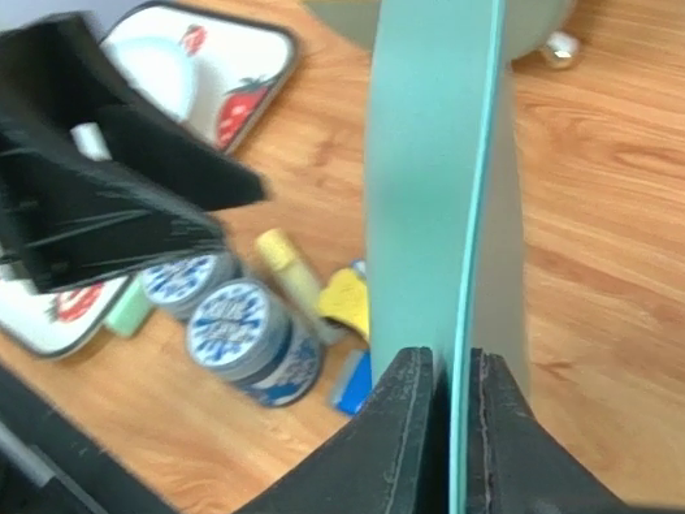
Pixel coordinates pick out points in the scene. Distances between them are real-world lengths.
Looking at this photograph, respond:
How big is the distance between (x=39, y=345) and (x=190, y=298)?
0.692 feet

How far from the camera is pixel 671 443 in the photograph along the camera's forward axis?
0.444m

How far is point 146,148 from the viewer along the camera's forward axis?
1.337ft

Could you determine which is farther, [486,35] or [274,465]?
[274,465]

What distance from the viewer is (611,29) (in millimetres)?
615

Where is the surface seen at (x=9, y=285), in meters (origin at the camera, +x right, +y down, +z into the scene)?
(-0.292, 0.026, 0.785)

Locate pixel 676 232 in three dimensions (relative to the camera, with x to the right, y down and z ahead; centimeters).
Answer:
(21.1, -1.6, 50.7)

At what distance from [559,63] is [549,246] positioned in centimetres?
15.3

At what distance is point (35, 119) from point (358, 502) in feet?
1.025

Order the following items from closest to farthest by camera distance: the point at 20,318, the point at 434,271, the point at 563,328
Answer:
the point at 434,271
the point at 563,328
the point at 20,318

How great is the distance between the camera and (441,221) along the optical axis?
14.4 cm

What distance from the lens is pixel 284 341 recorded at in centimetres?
54.8

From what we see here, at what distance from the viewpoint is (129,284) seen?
70.2 centimetres

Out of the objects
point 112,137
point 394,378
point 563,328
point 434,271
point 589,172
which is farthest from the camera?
point 589,172

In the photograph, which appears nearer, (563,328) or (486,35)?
(486,35)

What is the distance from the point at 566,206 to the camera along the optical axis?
55.5 cm

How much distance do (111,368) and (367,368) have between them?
24.2 cm

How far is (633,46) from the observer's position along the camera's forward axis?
597 mm

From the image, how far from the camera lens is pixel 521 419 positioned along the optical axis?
4.10 inches

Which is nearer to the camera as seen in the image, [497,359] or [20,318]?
[497,359]

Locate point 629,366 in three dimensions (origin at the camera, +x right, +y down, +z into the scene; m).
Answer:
(0.170, 0.065, 0.478)

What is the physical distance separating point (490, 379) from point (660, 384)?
0.383m

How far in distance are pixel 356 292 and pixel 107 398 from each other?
0.233 metres
